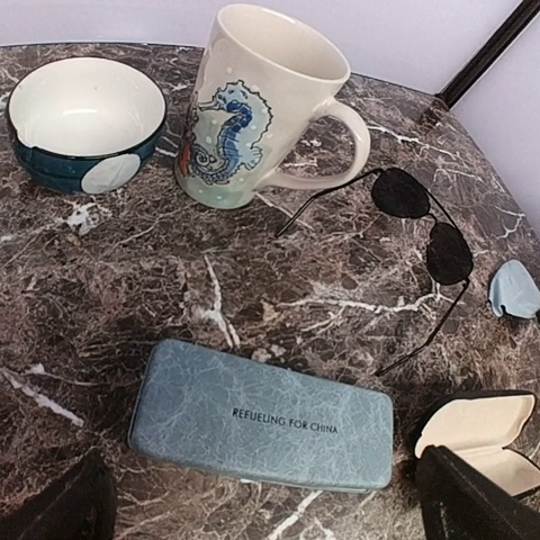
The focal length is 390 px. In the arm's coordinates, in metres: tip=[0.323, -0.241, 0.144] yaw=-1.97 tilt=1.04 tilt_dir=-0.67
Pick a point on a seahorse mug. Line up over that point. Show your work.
Seahorse mug: pixel (272, 75)
Going straight down, the gripper lands at: (172, 480)
Error right in the picture ≈ 0.005 m
Error up in the picture ≈ 0.190 m
Picture right, in the arm's axes = (cos(yaw), sin(yaw)) = (cos(-1.97), sin(-1.97)) = (-0.389, -0.921)
Picture up, in the arm's axes = (-sin(yaw), cos(yaw)) = (0.921, -0.389)
Move = error right * picture right + error up * picture up = 0.005 * (-0.389, -0.921) + 0.190 * (0.921, -0.389) = (0.173, -0.079) m
Goal = tip + move = (0.323, -0.241) + (0.173, -0.079) = (0.496, -0.320) m
Distance to move = sqrt(0.173^2 + (-0.079)^2) = 0.190 m
Lined up already (within 0.02 m)? 0.190 >= 0.02, so no
